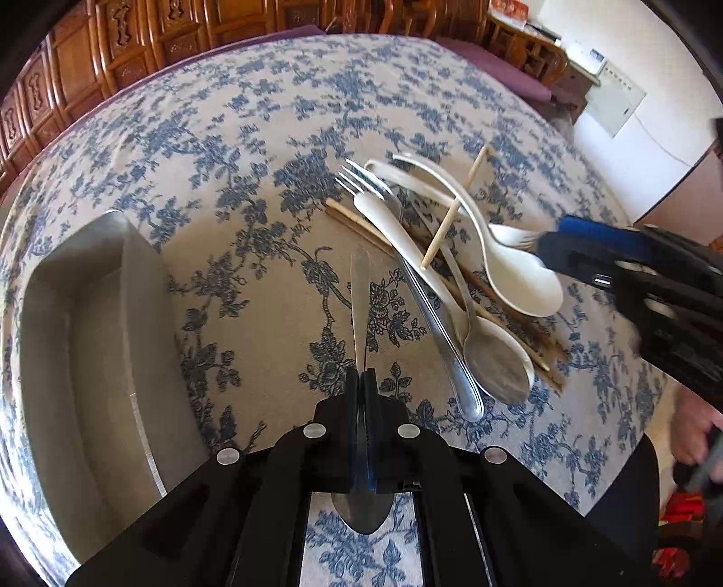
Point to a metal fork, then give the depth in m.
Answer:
(407, 271), 0.171 m

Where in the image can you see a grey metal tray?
(91, 325)

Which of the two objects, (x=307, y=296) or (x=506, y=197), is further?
(x=506, y=197)

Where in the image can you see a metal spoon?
(360, 307)

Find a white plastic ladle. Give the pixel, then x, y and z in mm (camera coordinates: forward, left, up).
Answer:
[520,276], at (167, -109, 21)

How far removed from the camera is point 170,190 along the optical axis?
0.591 ft

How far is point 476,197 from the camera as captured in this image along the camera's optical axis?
207 mm

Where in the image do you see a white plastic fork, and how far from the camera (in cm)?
[511, 235], 17.6 cm

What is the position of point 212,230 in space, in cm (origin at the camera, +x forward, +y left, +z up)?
(17.0, 10.4, 5.4)

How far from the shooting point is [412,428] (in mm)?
81

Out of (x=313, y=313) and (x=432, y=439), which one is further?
(x=313, y=313)

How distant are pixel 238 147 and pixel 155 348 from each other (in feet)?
0.62

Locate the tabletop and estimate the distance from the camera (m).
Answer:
(253, 149), 0.202 m

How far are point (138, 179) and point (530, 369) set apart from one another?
1.183 feet

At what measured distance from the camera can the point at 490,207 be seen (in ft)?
0.67

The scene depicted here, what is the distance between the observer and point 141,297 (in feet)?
0.36

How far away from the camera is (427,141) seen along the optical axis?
0.749 feet

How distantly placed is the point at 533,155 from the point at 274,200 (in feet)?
0.99

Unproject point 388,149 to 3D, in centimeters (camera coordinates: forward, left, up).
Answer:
(21.6, -2.4, 13.9)

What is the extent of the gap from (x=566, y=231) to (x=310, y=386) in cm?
16.6

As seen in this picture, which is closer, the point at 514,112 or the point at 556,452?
the point at 556,452

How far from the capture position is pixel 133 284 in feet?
0.34

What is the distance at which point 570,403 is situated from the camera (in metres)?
0.15
